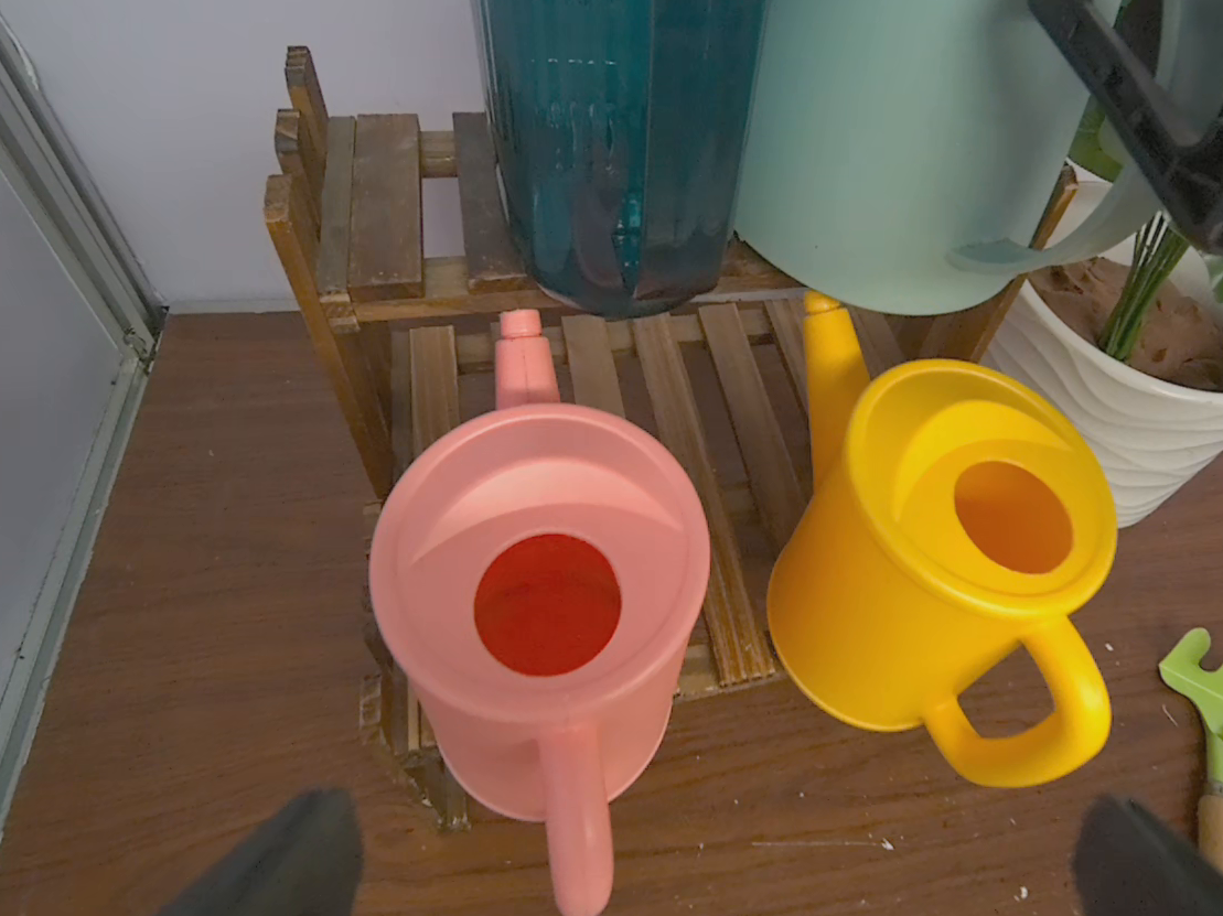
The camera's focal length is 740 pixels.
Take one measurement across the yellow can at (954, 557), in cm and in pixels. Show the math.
Actual span: about 14.2 cm
Endpoints: (929, 734), (981, 368)
Span in pixels = sqrt((981 - 929)^2 + (734 - 368)^2) = 370 px
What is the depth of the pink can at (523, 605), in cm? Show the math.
Actual span: about 9.3 cm
Endpoints: (369, 554), (682, 658)
Span in pixels = sqrt((682 - 369)^2 + (658 - 554)^2) = 330 px
Depth = focal length * actual span / span in pixels = 740 * 9.3 / 330 = 20.9 cm
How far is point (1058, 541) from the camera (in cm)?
24.9
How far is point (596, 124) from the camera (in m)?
0.213
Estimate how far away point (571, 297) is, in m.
0.265
